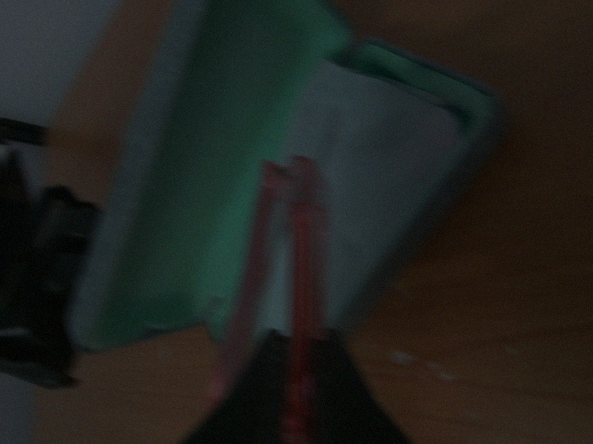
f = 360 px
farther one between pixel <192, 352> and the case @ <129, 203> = Pixel <192, 352>
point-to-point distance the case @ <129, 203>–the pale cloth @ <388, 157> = 8.7 cm
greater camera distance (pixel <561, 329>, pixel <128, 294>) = Pixel <128, 294>
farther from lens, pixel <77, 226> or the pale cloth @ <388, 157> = Pixel <77, 226>
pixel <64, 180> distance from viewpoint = 51.4 cm
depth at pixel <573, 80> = 10.6 cm
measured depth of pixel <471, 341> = 12.0 cm
